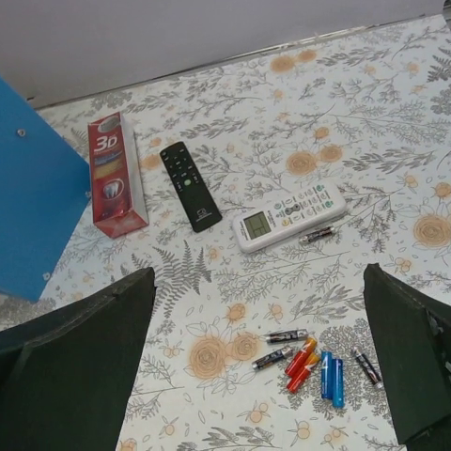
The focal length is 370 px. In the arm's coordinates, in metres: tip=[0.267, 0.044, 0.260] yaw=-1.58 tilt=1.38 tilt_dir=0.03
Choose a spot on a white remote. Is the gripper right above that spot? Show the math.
White remote: at (319, 202)
Spot straight below the gripper: (318, 369)
Gap right in the image ≈ 0.015 m
Gap up in the image ≈ 0.178 m
Image right, in the arm's axes = (cos(yaw), sin(yaw)) = (cos(-1.58), sin(-1.58)) = (-0.009, -1.000)
Image up, in the arm's axes = (-sin(yaw), cos(yaw)) = (1.000, -0.009)
Move = gap right * image right + gap up * image up = 0.015 * (-0.009, -1.000) + 0.178 * (1.000, -0.009) = (0.178, -0.017) m
New position = tip + move = (0.267, 0.044) + (0.178, -0.017) = (0.445, 0.027) m
Length of the move = sqrt(0.178^2 + (-0.017)^2) = 0.179 m
Lined up (within 0.02 m)? 0.179 >= 0.02, so no
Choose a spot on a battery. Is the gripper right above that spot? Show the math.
Battery: at (284, 352)
Spot straight below the gripper: (318, 369)
Gap right in the image ≈ -0.033 m
Gap up in the image ≈ 0.016 m
Image right, in the arm's axes = (cos(yaw), sin(yaw)) = (cos(-1.58), sin(-1.58)) = (-0.009, -1.000)
Image up, in the arm's axes = (-sin(yaw), cos(yaw)) = (1.000, -0.009)
Move = gap right * image right + gap up * image up = -0.033 * (-0.009, -1.000) + 0.016 * (1.000, -0.009) = (0.016, 0.033) m
New position = tip + move = (0.267, 0.044) + (0.016, 0.033) = (0.283, 0.077) m
Length of the move = sqrt(0.016^2 + 0.033^2) = 0.037 m
Lined up (within 0.02 m)? 0.037 >= 0.02, so no
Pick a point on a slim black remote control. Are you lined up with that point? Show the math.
Slim black remote control: at (202, 211)
Spot straight below the gripper: (318, 369)
Gap right in the image ≈ -0.131 m
Gap up in the image ≈ 0.189 m
Image right, in the arm's axes = (cos(yaw), sin(yaw)) = (cos(-1.58), sin(-1.58)) = (-0.009, -1.000)
Image up, in the arm's axes = (-sin(yaw), cos(yaw)) = (1.000, -0.009)
Move = gap right * image right + gap up * image up = -0.131 * (-0.009, -1.000) + 0.189 * (1.000, -0.009) = (0.190, 0.129) m
New position = tip + move = (0.267, 0.044) + (0.190, 0.129) = (0.457, 0.173) m
Length of the move = sqrt(0.190^2 + 0.129^2) = 0.230 m
Lined up (within 0.02 m)? 0.230 >= 0.02, so no
